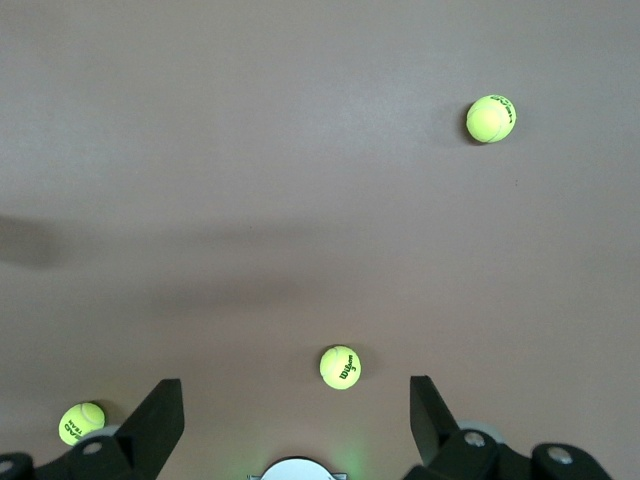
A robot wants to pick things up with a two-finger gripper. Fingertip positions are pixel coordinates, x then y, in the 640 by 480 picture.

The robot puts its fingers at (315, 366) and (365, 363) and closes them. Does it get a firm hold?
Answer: Yes

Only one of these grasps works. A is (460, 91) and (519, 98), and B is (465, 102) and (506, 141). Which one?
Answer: B

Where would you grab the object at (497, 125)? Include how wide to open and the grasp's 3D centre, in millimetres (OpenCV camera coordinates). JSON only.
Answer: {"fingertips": [[483, 90], [493, 149]], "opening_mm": 86, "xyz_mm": [245, -179, 568]}

